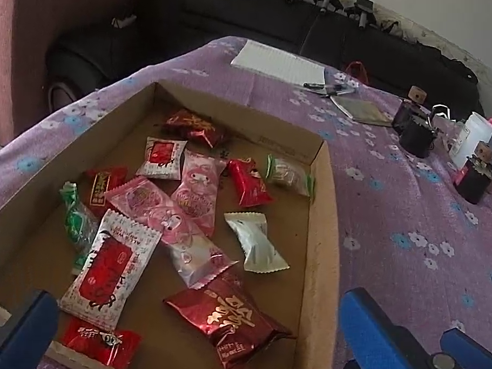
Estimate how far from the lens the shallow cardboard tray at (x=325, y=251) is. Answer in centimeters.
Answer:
Approximately 22.8 centimeters.
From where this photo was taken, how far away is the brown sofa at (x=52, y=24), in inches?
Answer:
Approximately 45.6 inches.
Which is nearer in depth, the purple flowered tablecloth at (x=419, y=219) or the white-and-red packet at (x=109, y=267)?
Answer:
The white-and-red packet.
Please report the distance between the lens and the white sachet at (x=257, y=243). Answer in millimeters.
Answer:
Approximately 227 millimeters.
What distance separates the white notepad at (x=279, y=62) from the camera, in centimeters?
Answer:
Approximately 64.4 centimeters.
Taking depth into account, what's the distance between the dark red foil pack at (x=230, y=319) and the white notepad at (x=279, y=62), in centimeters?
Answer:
Approximately 60.3 centimeters.
